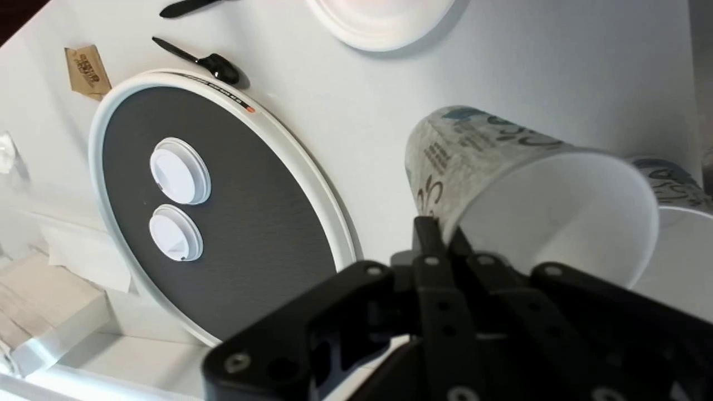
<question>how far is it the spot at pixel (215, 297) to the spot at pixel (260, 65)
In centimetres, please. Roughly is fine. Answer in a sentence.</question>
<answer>The real-world distance between the spot at pixel (215, 297) and the spot at pixel (260, 65) is approximately 39cm.</answer>
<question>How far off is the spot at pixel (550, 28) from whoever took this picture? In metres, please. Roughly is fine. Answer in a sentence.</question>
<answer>The spot at pixel (550, 28) appears at a camera distance of 0.30m.</answer>
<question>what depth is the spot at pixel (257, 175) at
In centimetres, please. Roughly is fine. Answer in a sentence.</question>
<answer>The camera sees the spot at pixel (257, 175) at a depth of 48cm.</answer>
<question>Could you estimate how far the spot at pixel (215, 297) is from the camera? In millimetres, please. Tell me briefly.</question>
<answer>The spot at pixel (215, 297) sits 650mm from the camera.</answer>
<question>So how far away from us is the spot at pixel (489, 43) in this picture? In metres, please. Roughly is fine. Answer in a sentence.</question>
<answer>Along the camera's viewing axis, the spot at pixel (489, 43) is 0.32m out.</answer>
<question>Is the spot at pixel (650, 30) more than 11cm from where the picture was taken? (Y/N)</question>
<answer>Y.</answer>
